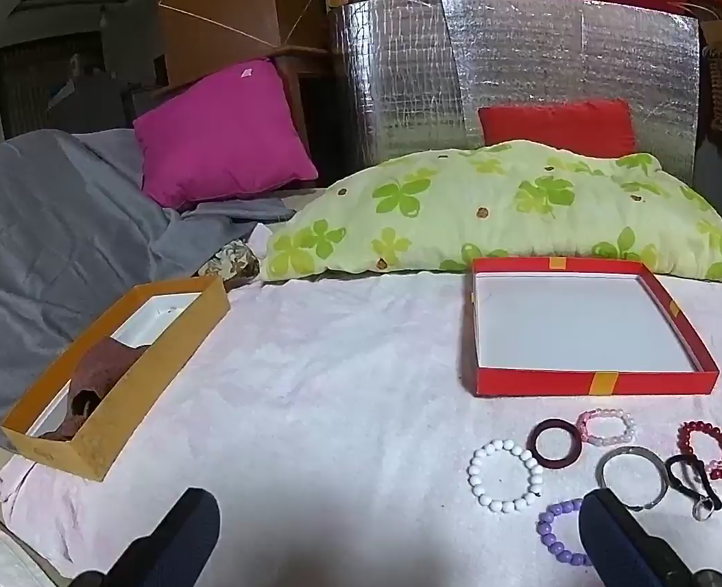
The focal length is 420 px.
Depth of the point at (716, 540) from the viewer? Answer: 19.1 cm.
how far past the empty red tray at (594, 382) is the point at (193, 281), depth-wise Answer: 30.9 cm.
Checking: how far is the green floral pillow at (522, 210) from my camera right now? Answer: 60.3 cm.
